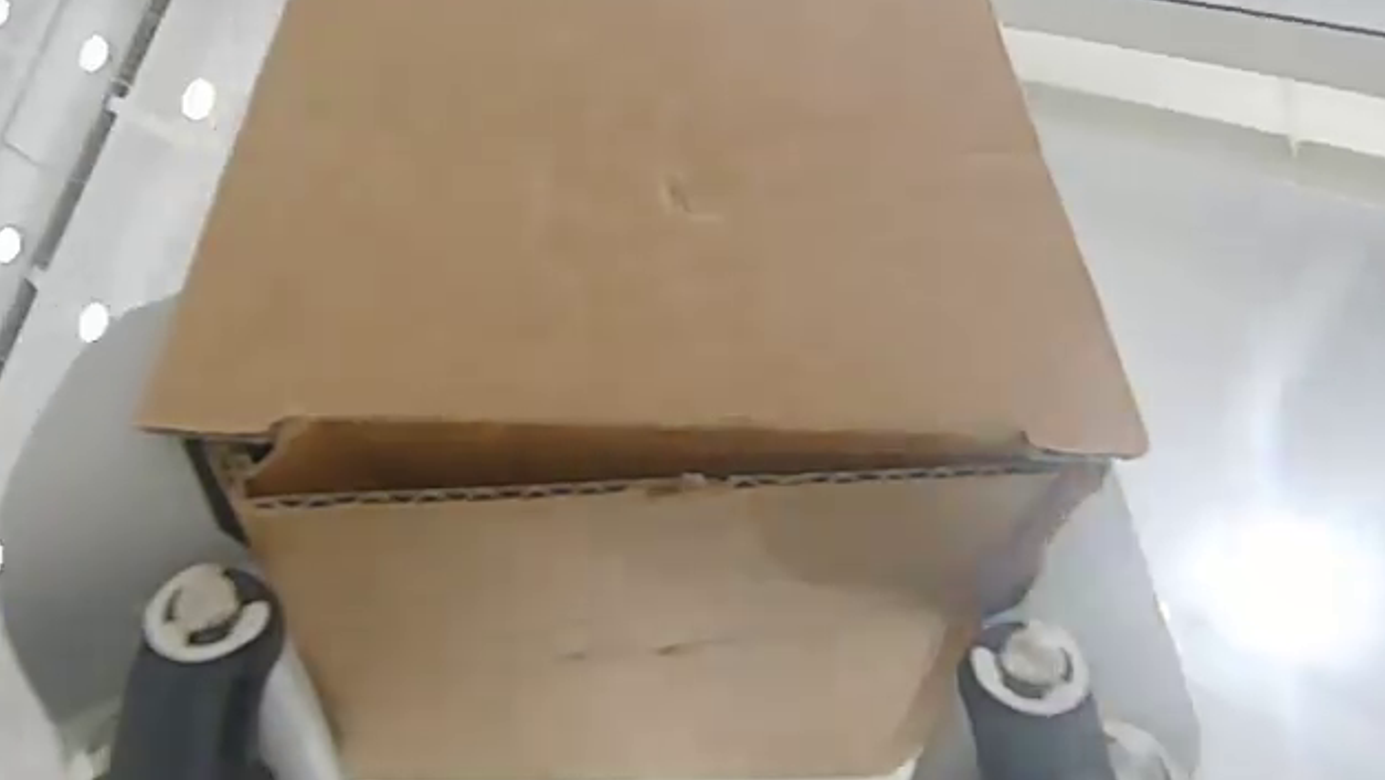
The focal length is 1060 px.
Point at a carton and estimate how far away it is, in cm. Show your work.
Location: (628, 361)
Edges: (167, 338), (1123, 369)
Size in pixels = sqrt((1123 - 167)^2 + (369 - 338)^2) = 957 px
Real size ≈ 8.4 cm
Depth = focal length * real size / size in pixels = 1060 * 8.4 / 957 = 9.3 cm
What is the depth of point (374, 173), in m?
0.105
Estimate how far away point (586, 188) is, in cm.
10.4
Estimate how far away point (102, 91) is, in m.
8.206
